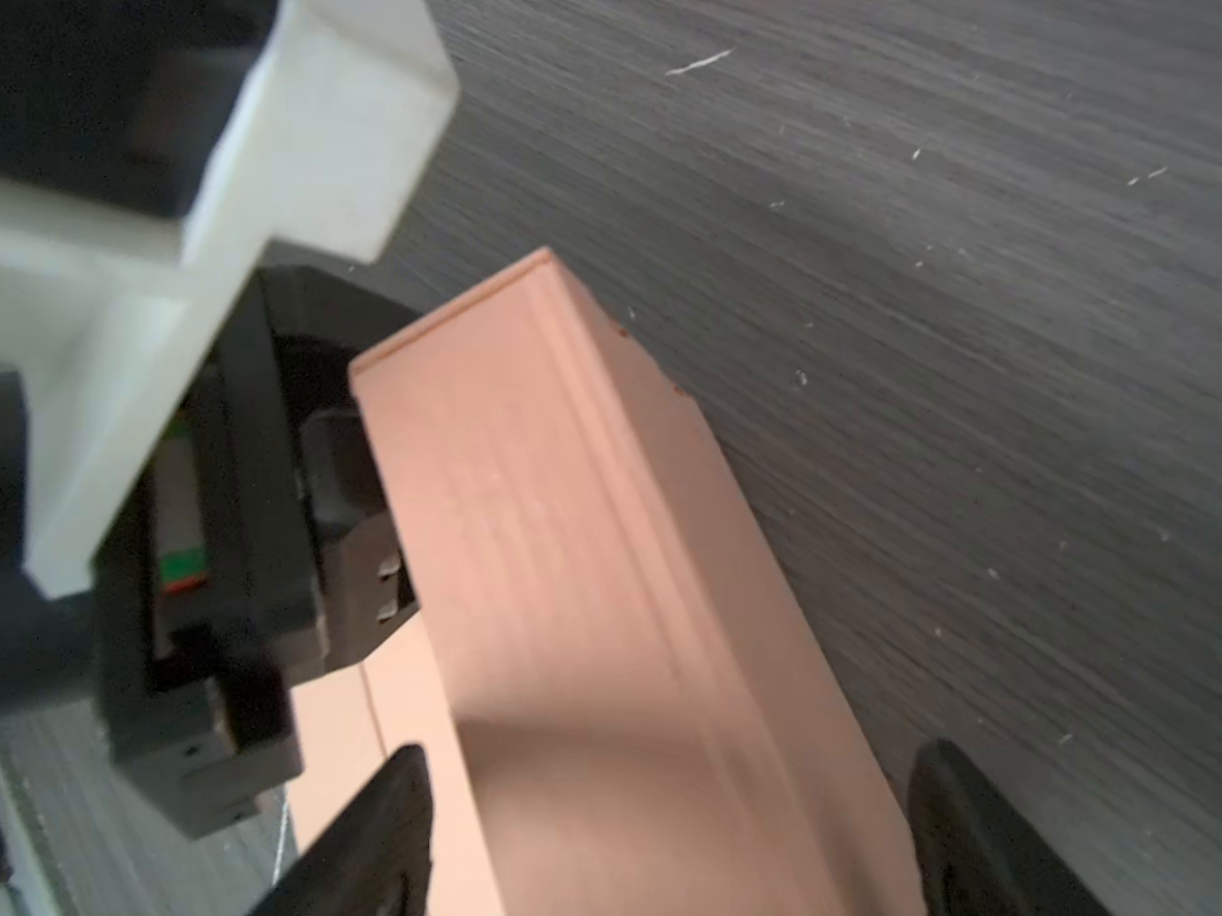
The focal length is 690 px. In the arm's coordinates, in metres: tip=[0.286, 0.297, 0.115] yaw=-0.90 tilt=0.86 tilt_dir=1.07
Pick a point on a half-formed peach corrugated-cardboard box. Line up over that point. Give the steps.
Half-formed peach corrugated-cardboard box: at (669, 837)
Going straight down, the gripper lands at: (668, 778)
Error right in the picture ≈ 0.001 m
Error up in the picture ≈ -0.006 m
Picture right, in the arm's axes = (cos(yaw), sin(yaw)) = (cos(-0.90), sin(-0.90)) = (0.622, -0.783)
Picture up, in the arm's axes = (-sin(yaw), cos(yaw)) = (0.783, 0.622)
Move = error right · picture right + error up · picture up = 0.001 · (0.622, -0.783) + (-0.006) · (0.783, 0.622) = (-0.004, -0.005) m
Goal = tip + move = (0.286, 0.297) + (-0.004, -0.005) = (0.282, 0.292) m
Distance to move = √((-0.004)² + (-0.005)²) = 0.006 m
Lined up before moving (within 0.02 m)? 0.006 < 0.02, so yes
